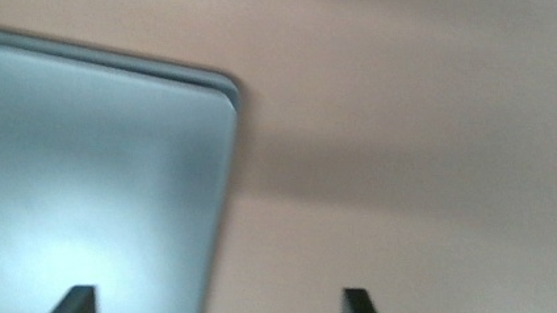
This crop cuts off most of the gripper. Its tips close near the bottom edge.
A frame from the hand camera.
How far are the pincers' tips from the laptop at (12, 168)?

145 millimetres

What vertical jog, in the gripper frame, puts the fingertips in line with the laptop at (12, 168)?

26 millimetres up

